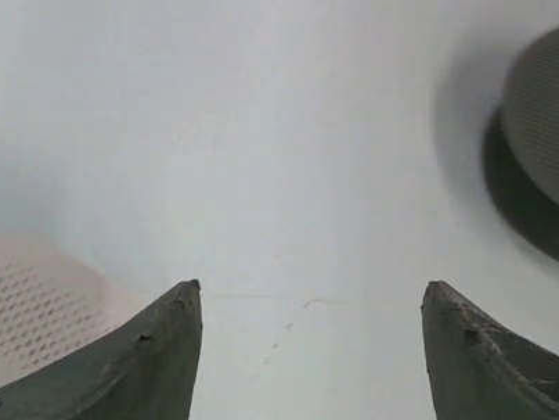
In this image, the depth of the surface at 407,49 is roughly fifty-one centimetres.
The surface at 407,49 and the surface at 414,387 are twenty-eight centimetres apart.
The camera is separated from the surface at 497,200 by forty-seven centimetres.
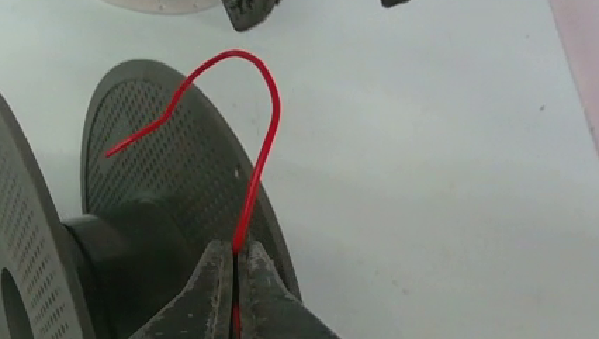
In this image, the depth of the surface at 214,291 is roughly ten centimetres.
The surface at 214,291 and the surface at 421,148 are forty-five centimetres apart.
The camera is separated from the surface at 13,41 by thirty-nine centimetres.
